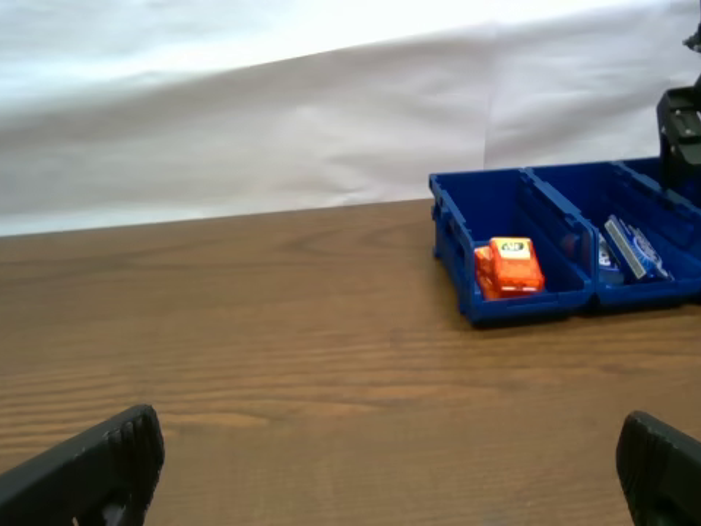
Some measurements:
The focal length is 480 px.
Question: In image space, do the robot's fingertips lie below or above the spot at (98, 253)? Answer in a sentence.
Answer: In the image, the robot's fingertips are below the spot at (98, 253).

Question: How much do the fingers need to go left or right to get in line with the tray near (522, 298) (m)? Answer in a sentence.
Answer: Relative to the jaws, the side-to-side position of the tray near (522, 298) is 0.095 m to the right.

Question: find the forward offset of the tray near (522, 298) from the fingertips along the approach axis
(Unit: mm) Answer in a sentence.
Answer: Ignoring sideways offset, the tray near (522, 298) is ahead of the fingertips along the approach axis by 258 mm.

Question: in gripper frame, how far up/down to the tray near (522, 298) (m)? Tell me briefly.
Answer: Move 0.117 m down.

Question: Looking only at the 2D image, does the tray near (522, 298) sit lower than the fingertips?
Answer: No.

